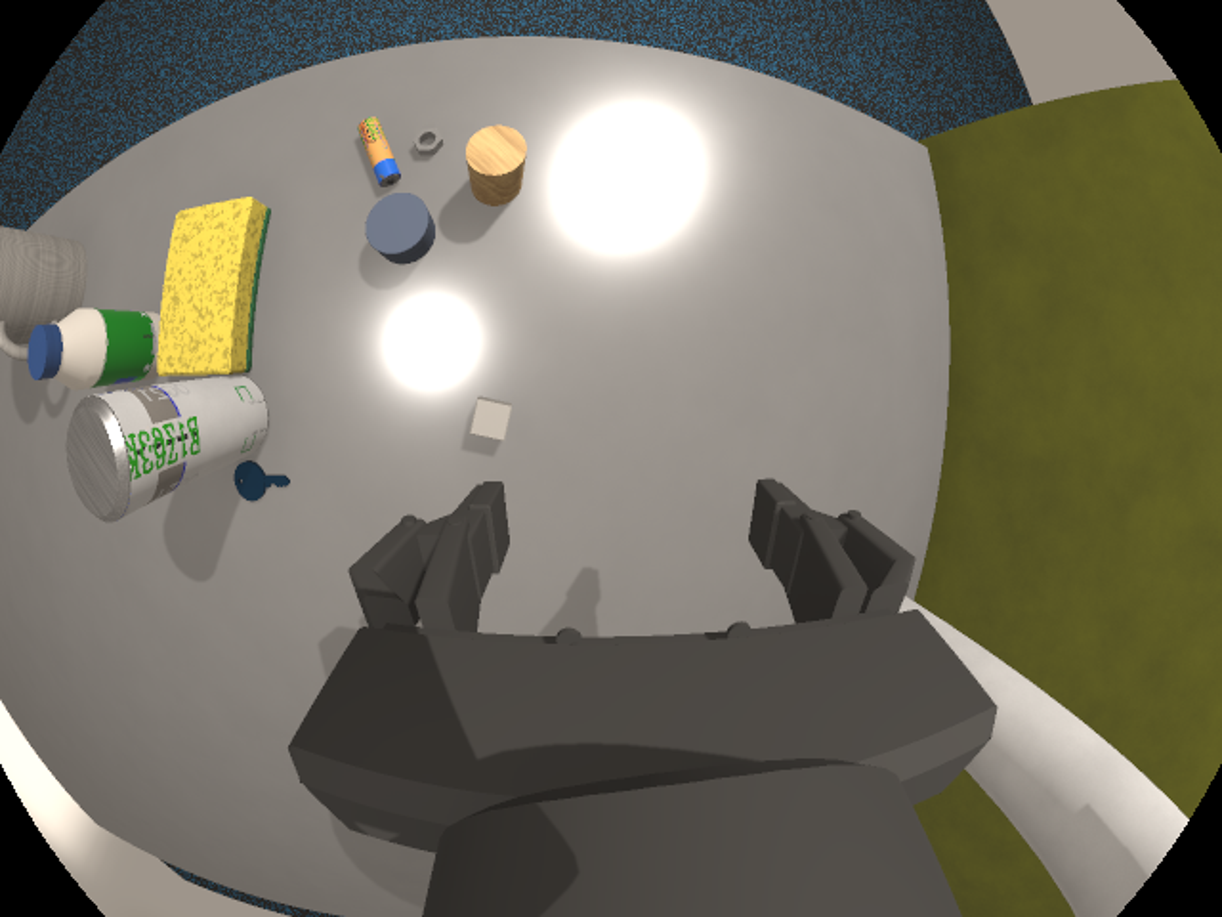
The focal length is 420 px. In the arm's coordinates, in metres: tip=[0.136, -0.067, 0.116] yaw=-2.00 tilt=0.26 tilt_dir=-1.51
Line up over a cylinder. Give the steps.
Cylinder: pixel (495, 165)
Where the gripper would land: (576, 448)
Offset right in the image ≈ -0.049 m
Offset up in the image ≈ 0.157 m
Image right, in the arm's axes = (cos(yaw), sin(yaw)) = (cos(-2.00), sin(-2.00)) = (-0.416, -0.909)
Image up, in the arm's axes = (-sin(yaw), cos(yaw)) = (0.909, -0.416)
Move = offset right × image right + offset up × image up = -0.049 × (-0.416, -0.909) + 0.157 × (0.909, -0.416) = (0.163, -0.021) m
New position = tip + move = (0.136, -0.067) + (0.163, -0.021) = (0.299, -0.088) m
Length of the move = √(0.163² + (-0.021)²) = 0.164 m
Lined up before moving (within 0.02 m)? 0.164 ≥ 0.02, so no
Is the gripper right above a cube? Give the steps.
Cube: pixel (491, 419)
Where the gripper would land: (576, 448)
Offset right in the image ≈ -0.050 m
Offset up in the image ≈ 0.023 m
Image right, in the arm's axes = (cos(yaw), sin(yaw)) = (cos(-2.00), sin(-2.00)) = (-0.416, -0.909)
Image up, in the arm's axes = (-sin(yaw), cos(yaw)) = (0.909, -0.416)
Move = offset right × image right + offset up × image up = -0.050 × (-0.416, -0.909) + 0.023 × (0.909, -0.416) = (0.042, 0.036) m
New position = tip + move = (0.136, -0.067) + (0.042, 0.036) = (0.178, -0.031) m
Length of the move = √(0.042² + 0.036²) = 0.055 m
Lined up (within 0.02 m)? 0.055 ≥ 0.02, so no
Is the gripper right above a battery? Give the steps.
Battery: pixel (379, 151)
Where the gripper would land: (576, 448)
Offset right in the image ≈ -0.121 m
Offset up in the image ≈ 0.188 m
Image right, in the arm's axes = (cos(yaw), sin(yaw)) = (cos(-2.00), sin(-2.00)) = (-0.416, -0.909)
Image up, in the arm's axes = (-sin(yaw), cos(yaw)) = (0.909, -0.416)
Move = offset right × image right + offset up × image up = -0.121 × (-0.416, -0.909) + 0.188 × (0.909, -0.416) = (0.221, 0.032) m
New position = tip + move = (0.136, -0.067) + (0.221, 0.032) = (0.357, -0.035) m
Length of the move = √(0.221² + 0.032²) = 0.223 m
Lined up (within 0.02 m)? 0.223 ≥ 0.02, so no
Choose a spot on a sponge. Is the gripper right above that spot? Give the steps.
Sponge: pixel (212, 289)
Where the gripper would land: (576, 448)
Offset right in the image ≈ -0.225 m
Offset up in the image ≈ 0.115 m
Image right, in the arm's axes = (cos(yaw), sin(yaw)) = (cos(-2.00), sin(-2.00)) = (-0.416, -0.909)
Image up, in the arm's axes = (-sin(yaw), cos(yaw)) = (0.909, -0.416)
Move = offset right × image right + offset up × image up = -0.225 × (-0.416, -0.909) + 0.115 × (0.909, -0.416) = (0.198, 0.157) m
New position = tip + move = (0.136, -0.067) + (0.198, 0.157) = (0.334, 0.090) m
Length of the move = √(0.198² + 0.157²) = 0.253 m
Lined up (within 0.02 m)? 0.253 ≥ 0.02, so no
